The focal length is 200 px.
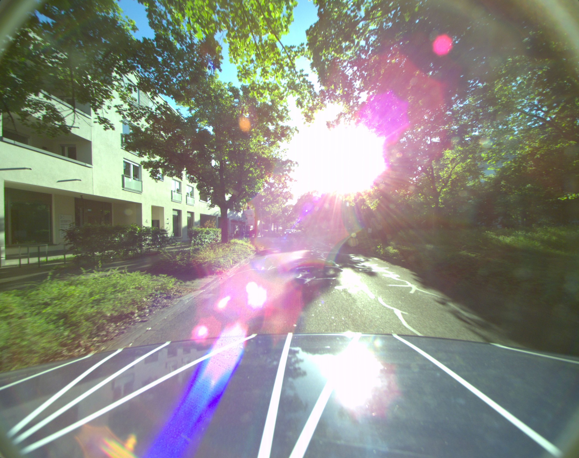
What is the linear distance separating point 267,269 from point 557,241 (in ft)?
41.9

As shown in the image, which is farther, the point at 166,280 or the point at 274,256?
the point at 274,256

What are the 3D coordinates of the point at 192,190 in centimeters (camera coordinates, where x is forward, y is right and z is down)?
(2475, -1194, -499)

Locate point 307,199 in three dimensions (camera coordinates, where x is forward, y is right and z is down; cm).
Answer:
(4680, 398, -738)

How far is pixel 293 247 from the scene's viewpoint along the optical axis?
19049 millimetres

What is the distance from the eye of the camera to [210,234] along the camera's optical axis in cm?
1998

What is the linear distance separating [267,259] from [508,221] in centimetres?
3832

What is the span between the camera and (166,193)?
19.4 meters

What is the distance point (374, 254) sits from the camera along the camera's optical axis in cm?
1200

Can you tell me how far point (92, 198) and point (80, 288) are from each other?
12.7m

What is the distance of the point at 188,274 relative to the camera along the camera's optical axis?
718 cm

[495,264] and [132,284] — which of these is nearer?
[132,284]

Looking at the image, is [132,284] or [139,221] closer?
[132,284]

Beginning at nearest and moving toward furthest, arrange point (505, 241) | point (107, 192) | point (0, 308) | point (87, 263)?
point (0, 308), point (87, 263), point (505, 241), point (107, 192)

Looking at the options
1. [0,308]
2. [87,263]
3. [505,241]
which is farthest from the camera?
[505,241]

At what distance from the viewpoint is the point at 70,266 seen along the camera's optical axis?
872 cm

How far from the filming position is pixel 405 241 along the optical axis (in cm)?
1818

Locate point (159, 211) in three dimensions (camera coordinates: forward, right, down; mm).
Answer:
(19007, -12236, -1853)

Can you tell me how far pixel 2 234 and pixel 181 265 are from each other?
8.09 m

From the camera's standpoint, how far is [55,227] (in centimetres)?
1230

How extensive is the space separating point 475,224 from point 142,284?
48.7 meters

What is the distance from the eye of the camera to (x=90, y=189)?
1209 cm

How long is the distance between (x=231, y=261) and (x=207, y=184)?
3836mm
